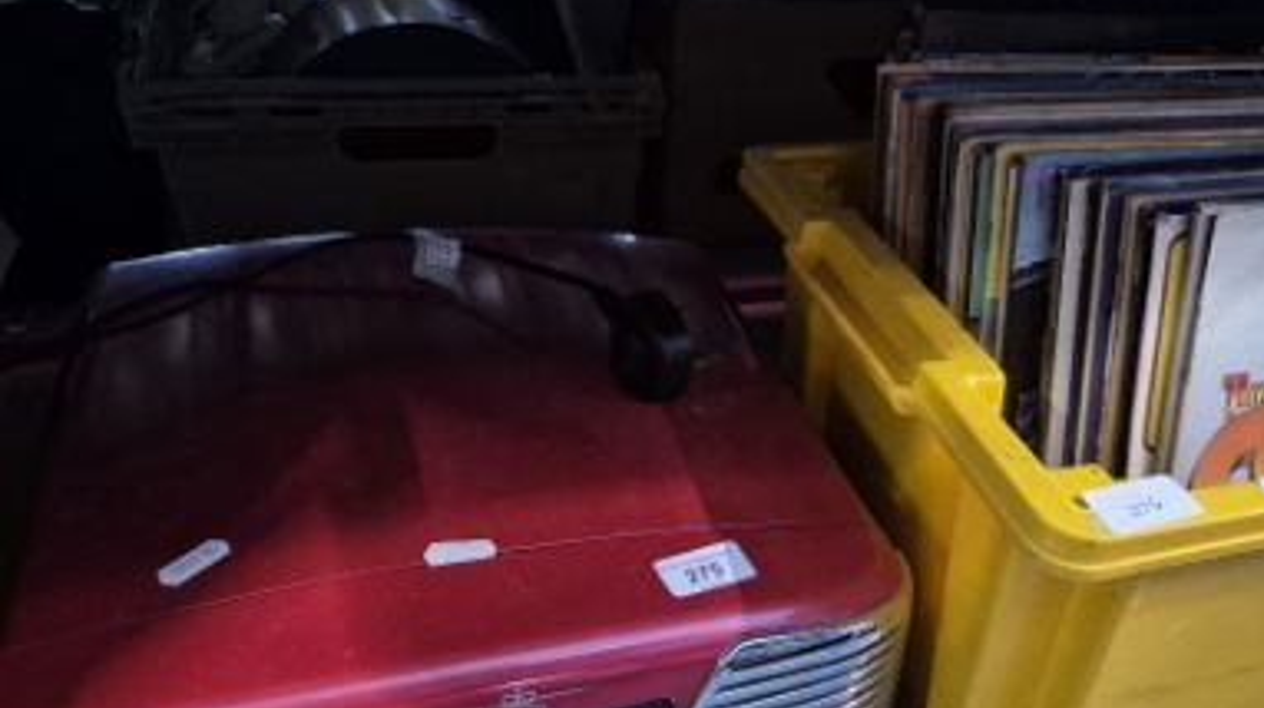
Calculate the distance from the point at (332, 24) to the point at (550, 266). [cm] Number only.
25.0
For this image, determine the depth of the crate handle at (418, 143). [cm] Number only.
104.5
What's the z-distance of the white label sticker at (1143, 504) from the camera? [cm] Number only.
67.0
